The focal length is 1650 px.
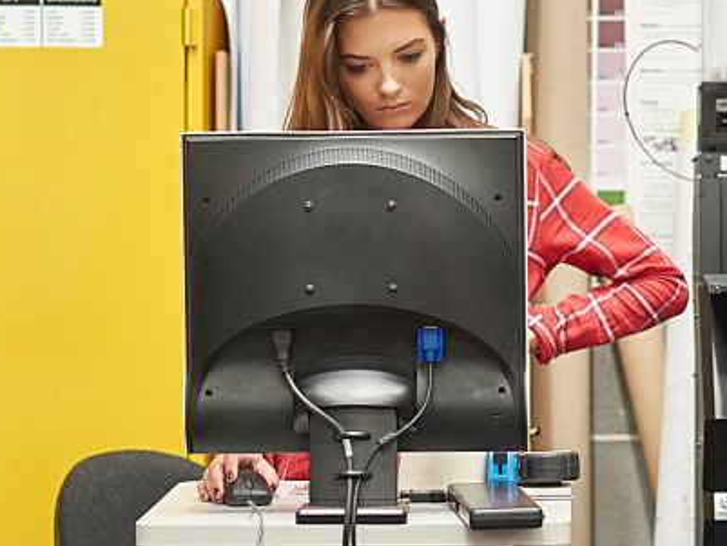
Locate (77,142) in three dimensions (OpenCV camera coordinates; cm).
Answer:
(-57, -26, 339)

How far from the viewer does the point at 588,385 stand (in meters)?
3.62

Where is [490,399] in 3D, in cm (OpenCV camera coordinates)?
(15, 15, 195)

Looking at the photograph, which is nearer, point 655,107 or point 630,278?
point 630,278

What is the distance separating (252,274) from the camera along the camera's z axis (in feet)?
6.29

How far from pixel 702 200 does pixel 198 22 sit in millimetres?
1129

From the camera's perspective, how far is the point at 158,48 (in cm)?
337

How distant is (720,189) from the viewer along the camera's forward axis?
112 inches

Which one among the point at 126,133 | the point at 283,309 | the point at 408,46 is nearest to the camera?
the point at 283,309

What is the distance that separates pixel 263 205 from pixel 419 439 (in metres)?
0.33

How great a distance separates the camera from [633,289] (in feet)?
8.49

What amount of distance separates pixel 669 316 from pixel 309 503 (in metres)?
0.85

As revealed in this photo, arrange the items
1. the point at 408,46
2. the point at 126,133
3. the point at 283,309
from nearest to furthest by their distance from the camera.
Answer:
1. the point at 283,309
2. the point at 408,46
3. the point at 126,133

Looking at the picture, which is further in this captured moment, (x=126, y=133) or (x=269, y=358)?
(x=126, y=133)

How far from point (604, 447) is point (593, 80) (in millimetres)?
842

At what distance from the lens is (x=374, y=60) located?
257 cm

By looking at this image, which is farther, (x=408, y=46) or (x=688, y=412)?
(x=688, y=412)

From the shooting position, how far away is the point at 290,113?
103 inches

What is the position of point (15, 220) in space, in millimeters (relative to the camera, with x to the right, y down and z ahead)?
(-688, -106, 3413)

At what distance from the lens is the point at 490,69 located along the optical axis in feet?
11.5

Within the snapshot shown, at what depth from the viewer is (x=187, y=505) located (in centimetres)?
215

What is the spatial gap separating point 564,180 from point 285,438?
2.81 ft

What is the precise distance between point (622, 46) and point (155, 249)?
1165 mm
